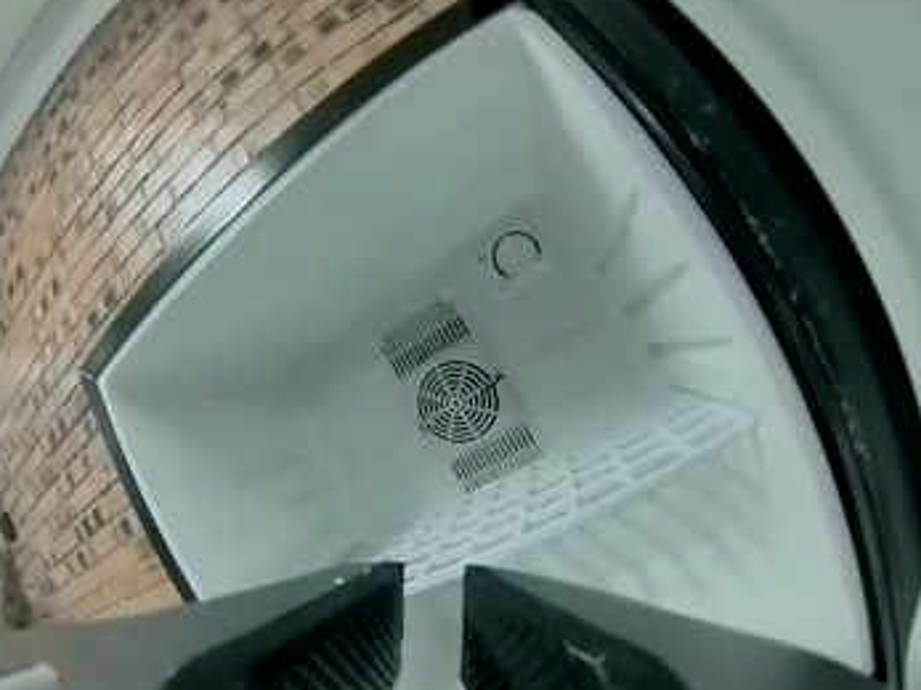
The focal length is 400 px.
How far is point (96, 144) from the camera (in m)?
0.698
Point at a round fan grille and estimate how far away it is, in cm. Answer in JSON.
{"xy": [455, 396], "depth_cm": 38.6}
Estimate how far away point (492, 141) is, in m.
0.243
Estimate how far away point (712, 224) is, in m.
0.136
